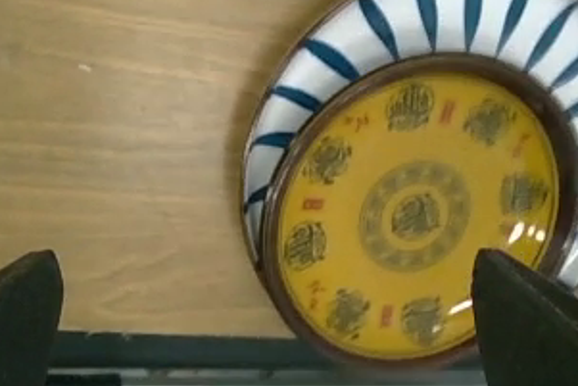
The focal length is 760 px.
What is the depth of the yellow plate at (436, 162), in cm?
33.6
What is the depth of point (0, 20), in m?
0.288
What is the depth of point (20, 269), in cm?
13.3
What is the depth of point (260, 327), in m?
0.368
